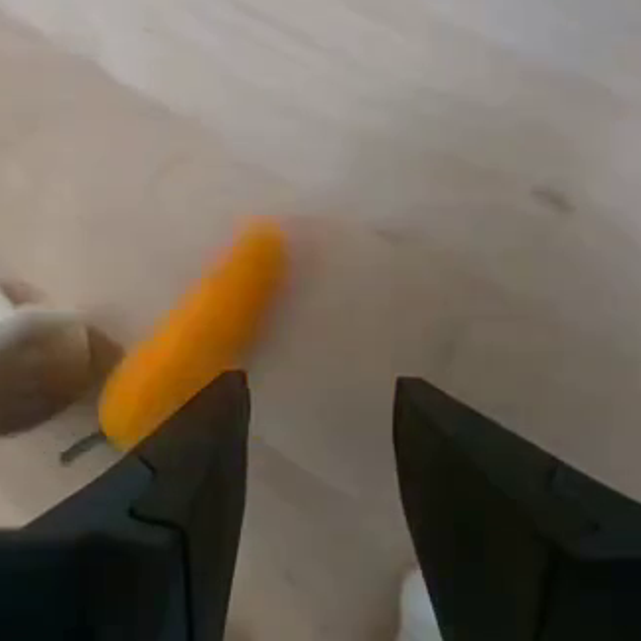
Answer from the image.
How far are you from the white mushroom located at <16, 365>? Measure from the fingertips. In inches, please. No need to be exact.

2in

